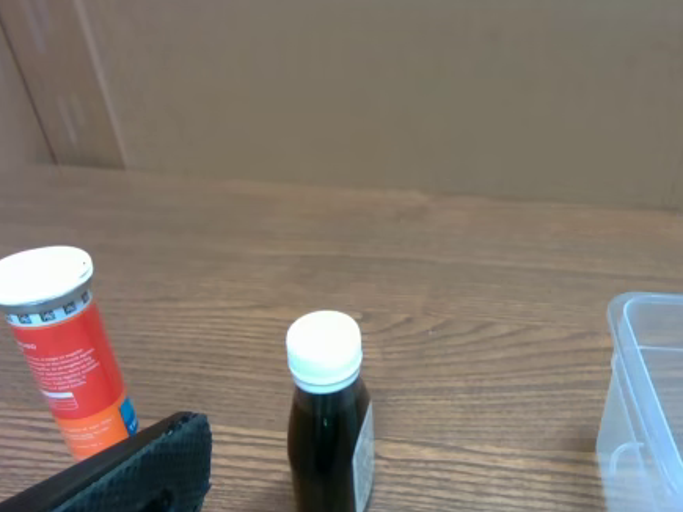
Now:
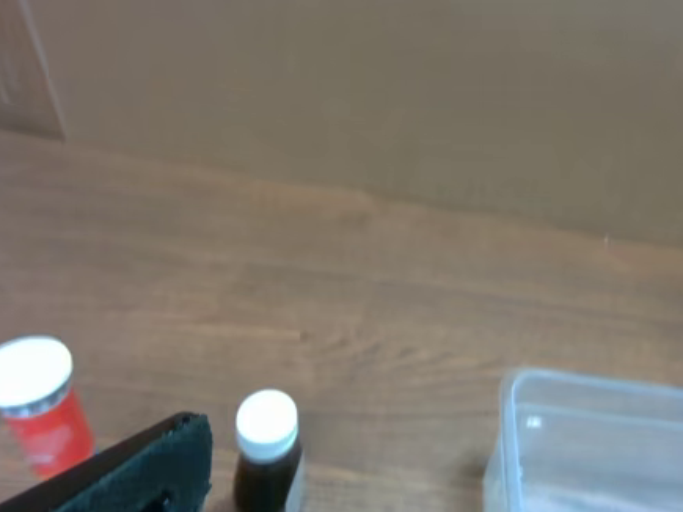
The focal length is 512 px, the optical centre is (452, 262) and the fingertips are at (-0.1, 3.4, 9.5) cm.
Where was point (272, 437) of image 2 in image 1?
[331, 362]
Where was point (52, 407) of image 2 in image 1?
[68, 317]
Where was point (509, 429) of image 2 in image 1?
[630, 350]
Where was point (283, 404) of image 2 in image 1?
[345, 326]
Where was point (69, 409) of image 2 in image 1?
[91, 329]
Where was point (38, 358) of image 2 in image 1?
[53, 262]
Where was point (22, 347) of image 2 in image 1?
[39, 252]
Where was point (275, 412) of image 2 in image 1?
[335, 333]
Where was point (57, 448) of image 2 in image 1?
[77, 382]
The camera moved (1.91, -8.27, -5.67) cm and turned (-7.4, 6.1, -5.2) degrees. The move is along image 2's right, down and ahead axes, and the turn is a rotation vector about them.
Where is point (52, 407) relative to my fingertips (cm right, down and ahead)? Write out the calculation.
Same point in image 1: (68, 317)
Lens distortion: small
Without the rotation = (68, 317) rotated by (7.4, -6.1, 5.2) degrees = (-25, 212)
Disparity in y = 212 - 407 = -195 px
Pixels from centre = 212 - 262 = -50 px
Depth = (focal length · move down - pixels from centre · move ahead) / disparity = (512 · (-8.27) - (-50) · (-5.67)) / (-195) = (-4234.24 - 283.5) / (-195) = -4517.74 / (-195) = 23.2 cm
Right of the camera ≈ -18.4 cm
Down from the camera ≈ 6.7 cm
From the fingertips = (right, down, depth) - fingertips = (-18.4, 6.7, 23.2) - (-0.1, 3.4, 9.5) = (-18.3, 3.3, 13.7) cm
Between the fingers? no
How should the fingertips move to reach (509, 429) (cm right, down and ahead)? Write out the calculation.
Same point in image 1: (630, 350)
Lens distortion: small
Without the rotation = (630, 350) rotated by (7.4, -6.1, 5.2) degrees = (563, 294)
Disparity in y = 294 - 429 = -135 px
Pixels from centre = 294 - 262 = 32 px
Depth = (focal length · move down - pixels from centre · move ahead) / disparity = (512 · (-8.27) - 32 · (-5.67)) / (-135) = (-4234.24 - (-181.44)) / (-135) = -4052.8 / (-135) = 30.0 cm
Right of the camera = (x - centre x) · depth / focal length = (509 - 452) · 30.0 / 512 = 3.3 cm
Down from the camera = (y - centre y) · depth / focal length = (429 - 262) · 30.0 / 512 = 9.8 cm
From the fingertips = (right, down, depth) - fingertips = (3.3, 9.8, 30.0) - (-0.1, 3.4, 9.5) = (3.4, 6.4, 20.5) cm
Between the fingers? no
